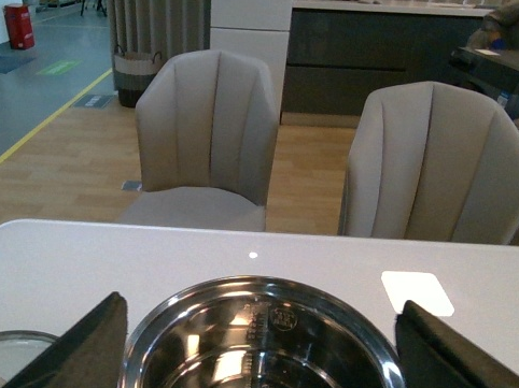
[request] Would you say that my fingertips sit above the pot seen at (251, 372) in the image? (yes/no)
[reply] Yes
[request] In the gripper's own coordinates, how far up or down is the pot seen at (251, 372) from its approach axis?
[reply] 29.5cm down
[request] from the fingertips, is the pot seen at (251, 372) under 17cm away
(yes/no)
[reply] No
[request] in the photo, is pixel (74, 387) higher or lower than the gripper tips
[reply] Lower
